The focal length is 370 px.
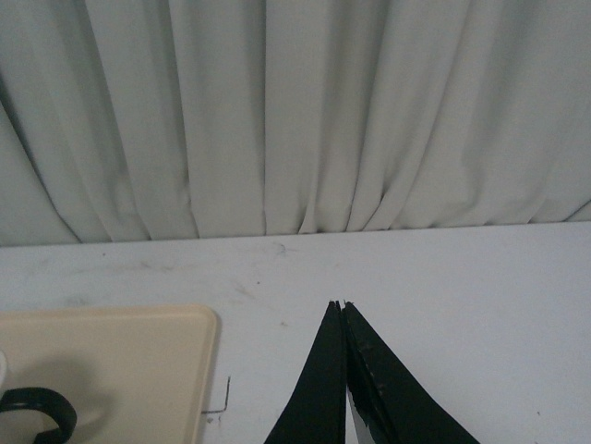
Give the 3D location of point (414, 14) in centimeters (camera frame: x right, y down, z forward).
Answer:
(11.6, -20.9, 35.9)

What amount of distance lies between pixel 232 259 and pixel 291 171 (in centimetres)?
14.8

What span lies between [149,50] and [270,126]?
14.5cm

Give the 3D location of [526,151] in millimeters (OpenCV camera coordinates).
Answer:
(303, -99, 479)

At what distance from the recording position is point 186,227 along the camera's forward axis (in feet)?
1.730

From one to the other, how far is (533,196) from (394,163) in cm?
23.0

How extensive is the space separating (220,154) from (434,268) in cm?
31.5

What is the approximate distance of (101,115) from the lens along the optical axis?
0.413 m

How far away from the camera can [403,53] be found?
15.03 inches

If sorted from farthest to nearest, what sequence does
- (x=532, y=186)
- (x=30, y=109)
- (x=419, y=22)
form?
(x=532, y=186) > (x=30, y=109) > (x=419, y=22)

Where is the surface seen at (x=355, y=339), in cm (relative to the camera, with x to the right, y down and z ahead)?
(1.3, 2.5, 8.2)

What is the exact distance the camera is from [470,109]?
44.1 cm

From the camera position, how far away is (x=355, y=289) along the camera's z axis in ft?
1.503

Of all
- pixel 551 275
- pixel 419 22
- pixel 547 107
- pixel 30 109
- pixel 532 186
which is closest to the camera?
pixel 419 22

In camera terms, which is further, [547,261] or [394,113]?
[547,261]

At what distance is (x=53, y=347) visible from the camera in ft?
1.258

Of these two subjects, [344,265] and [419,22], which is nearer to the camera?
[419,22]

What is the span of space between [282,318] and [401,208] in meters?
0.237

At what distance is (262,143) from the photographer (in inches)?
17.58

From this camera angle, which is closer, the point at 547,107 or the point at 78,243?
the point at 547,107

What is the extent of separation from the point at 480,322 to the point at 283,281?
235 millimetres

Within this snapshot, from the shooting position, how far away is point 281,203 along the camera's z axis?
0.506 metres

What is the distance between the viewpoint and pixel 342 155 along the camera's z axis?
469 millimetres
